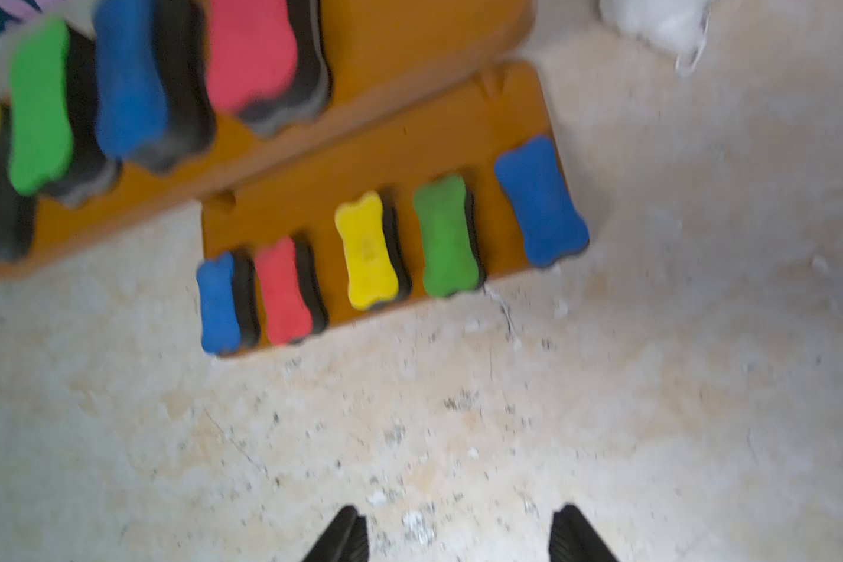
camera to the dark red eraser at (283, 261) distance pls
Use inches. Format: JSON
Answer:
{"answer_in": 11.1}
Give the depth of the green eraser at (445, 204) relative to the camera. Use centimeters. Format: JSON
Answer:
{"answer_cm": 24.8}
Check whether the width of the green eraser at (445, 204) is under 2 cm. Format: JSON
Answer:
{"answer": false}
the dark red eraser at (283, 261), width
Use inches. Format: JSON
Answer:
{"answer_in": 1.6}
